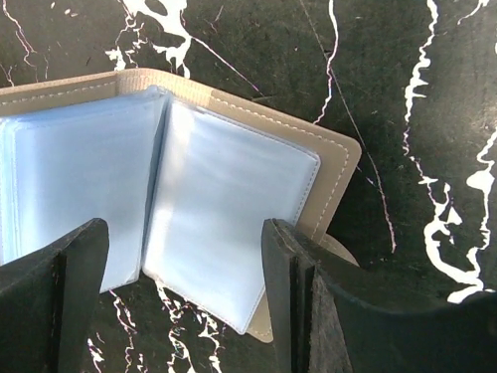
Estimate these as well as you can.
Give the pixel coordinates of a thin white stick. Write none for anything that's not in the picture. none
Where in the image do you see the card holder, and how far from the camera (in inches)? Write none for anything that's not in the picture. x=160, y=193, 6.5 in
